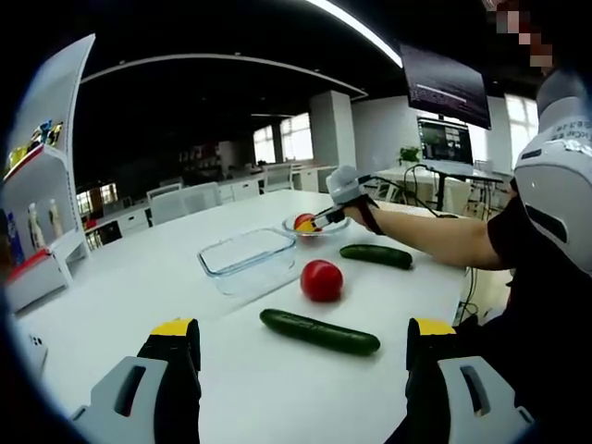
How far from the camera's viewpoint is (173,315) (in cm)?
26.7

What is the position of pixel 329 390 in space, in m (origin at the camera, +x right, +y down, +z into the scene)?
(0.030, 0.180, 0.151)

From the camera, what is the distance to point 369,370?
0.168 meters

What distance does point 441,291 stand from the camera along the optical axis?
261 mm

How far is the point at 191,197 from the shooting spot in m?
1.066

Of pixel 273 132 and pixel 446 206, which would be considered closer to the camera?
pixel 446 206

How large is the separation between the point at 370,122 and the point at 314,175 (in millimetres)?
2477

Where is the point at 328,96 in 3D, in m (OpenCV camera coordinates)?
(0.582, -2.801, 3.593)

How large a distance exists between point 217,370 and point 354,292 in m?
0.246

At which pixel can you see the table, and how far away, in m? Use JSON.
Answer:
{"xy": [139, 277], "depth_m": 0.379}

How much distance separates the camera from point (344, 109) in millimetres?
3822

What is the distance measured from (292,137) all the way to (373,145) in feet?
7.221

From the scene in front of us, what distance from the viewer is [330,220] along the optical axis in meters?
0.425

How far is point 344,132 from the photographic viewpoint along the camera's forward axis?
3.917 m

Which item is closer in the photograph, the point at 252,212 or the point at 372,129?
the point at 252,212

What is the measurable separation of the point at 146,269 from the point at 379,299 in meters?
0.598

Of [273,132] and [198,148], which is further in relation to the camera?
[273,132]

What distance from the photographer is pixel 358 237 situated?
516 mm
